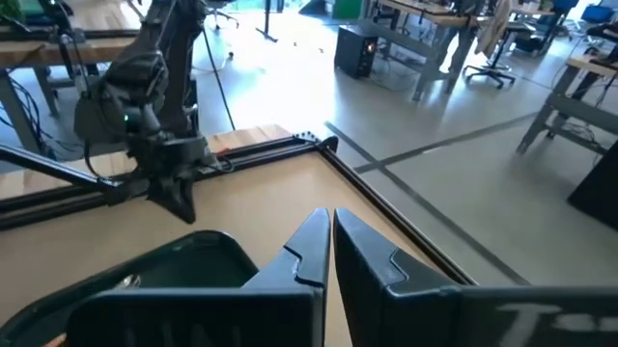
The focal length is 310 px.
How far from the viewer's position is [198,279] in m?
0.555

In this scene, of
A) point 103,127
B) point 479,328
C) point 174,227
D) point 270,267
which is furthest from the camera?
point 174,227

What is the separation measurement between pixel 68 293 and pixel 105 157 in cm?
39.2

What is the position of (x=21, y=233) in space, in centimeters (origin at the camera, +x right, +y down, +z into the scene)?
(-56.5, 12.1, 61.4)

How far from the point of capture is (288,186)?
824 mm

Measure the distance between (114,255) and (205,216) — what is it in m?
0.194

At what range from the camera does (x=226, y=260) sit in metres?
0.590

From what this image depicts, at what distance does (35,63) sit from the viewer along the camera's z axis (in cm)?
133.8

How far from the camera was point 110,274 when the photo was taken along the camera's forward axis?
1.749 feet

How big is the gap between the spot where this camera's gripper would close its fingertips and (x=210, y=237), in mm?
553

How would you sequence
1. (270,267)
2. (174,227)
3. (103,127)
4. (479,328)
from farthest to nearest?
1. (174,227)
2. (103,127)
3. (270,267)
4. (479,328)

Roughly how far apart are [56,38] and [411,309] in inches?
73.40

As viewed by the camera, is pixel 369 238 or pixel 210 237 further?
pixel 210 237

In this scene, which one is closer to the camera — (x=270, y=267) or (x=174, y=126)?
(x=270, y=267)

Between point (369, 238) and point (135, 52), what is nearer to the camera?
point (369, 238)

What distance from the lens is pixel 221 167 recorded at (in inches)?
32.32

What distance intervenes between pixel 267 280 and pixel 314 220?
3.3 cm

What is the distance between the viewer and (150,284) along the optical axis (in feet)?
1.764

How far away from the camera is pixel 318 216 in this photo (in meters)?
0.095

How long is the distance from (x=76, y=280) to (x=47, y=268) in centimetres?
6.9

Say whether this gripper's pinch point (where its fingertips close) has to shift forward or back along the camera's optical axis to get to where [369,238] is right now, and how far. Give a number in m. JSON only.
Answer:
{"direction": "back", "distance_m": 0.028}

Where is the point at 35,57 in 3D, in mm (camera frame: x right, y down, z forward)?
(-1167, -494, 1330)

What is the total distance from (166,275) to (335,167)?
516 mm

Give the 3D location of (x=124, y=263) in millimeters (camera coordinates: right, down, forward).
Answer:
(-324, 161, 550)

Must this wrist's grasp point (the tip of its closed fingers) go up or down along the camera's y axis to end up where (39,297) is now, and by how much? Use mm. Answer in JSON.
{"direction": "down", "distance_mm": 187}

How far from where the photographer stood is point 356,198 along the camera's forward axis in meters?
0.802

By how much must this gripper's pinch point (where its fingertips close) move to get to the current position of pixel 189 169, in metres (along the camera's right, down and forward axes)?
(-0.215, -0.024, 0.433)
